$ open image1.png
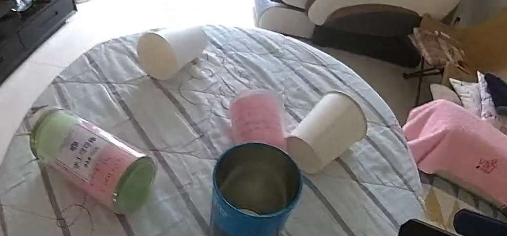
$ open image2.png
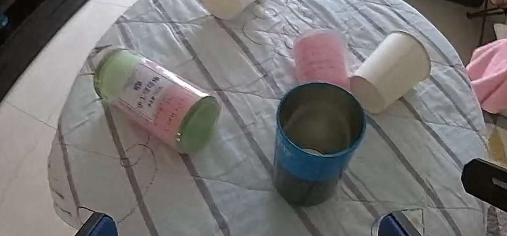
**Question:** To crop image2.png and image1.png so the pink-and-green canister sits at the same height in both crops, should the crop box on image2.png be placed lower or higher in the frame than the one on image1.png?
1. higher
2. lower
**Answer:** 1

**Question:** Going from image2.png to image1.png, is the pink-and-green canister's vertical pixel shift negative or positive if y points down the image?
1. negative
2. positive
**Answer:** 2

